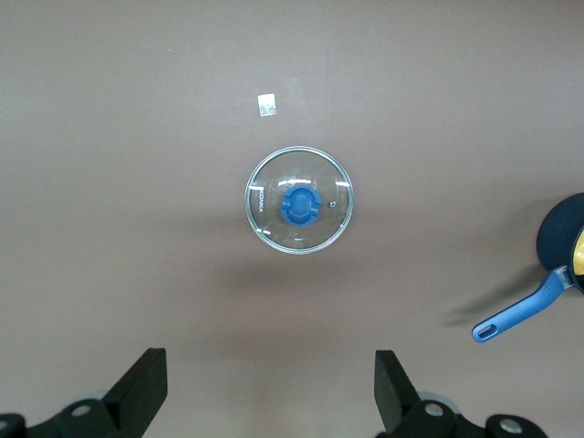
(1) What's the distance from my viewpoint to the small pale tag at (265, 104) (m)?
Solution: 0.526
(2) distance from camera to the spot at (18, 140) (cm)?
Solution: 52.8
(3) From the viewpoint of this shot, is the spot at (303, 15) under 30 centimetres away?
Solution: No.
